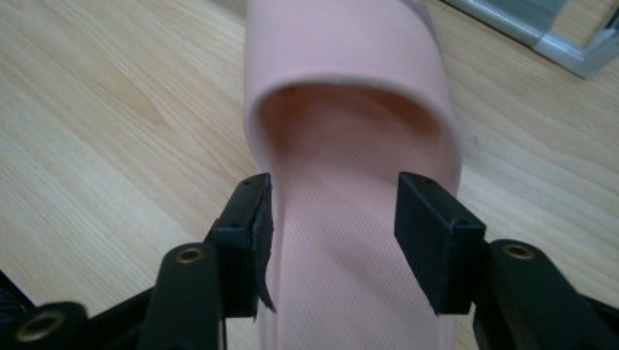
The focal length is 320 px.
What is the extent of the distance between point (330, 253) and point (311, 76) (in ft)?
0.255

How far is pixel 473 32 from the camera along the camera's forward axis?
19.4 cm

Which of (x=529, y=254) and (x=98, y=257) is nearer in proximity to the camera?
(x=529, y=254)

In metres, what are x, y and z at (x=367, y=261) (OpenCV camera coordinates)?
(0.026, 0.038, 0.140)

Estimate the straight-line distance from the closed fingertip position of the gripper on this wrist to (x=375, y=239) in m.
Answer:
0.038

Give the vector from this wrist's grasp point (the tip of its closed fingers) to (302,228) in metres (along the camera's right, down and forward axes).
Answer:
(-0.012, 0.018, 0.033)

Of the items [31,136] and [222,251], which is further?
[31,136]

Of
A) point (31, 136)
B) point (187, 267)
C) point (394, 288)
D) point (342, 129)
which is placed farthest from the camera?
point (31, 136)

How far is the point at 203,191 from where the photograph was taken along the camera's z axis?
0.182 m

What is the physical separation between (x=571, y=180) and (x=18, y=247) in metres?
0.312

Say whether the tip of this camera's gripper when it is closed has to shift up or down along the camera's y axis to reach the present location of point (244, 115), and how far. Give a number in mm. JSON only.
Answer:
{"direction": "up", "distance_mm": 28}

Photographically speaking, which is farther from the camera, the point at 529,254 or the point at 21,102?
the point at 21,102

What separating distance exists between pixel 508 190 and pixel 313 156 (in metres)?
0.108

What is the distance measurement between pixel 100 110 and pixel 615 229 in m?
0.300

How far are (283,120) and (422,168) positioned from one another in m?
0.074

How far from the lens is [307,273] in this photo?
0.140 metres

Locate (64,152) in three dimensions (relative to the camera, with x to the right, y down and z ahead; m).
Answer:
(-0.150, -0.014, 0.193)

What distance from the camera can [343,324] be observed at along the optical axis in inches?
5.29

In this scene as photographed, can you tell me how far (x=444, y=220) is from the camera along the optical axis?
7.1 cm

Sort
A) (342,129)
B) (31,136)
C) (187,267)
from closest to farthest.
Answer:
1. (187,267)
2. (342,129)
3. (31,136)

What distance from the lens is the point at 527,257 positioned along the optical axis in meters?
0.064

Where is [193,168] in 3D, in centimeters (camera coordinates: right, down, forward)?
(-6.8, -0.4, 18.5)

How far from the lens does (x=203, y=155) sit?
7.35 inches

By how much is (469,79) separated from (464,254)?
152 mm

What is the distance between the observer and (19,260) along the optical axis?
180 millimetres

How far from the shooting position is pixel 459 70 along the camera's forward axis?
18.9 centimetres

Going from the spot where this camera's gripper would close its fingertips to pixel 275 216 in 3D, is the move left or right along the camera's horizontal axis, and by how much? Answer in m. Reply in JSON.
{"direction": "left", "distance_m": 0.024}
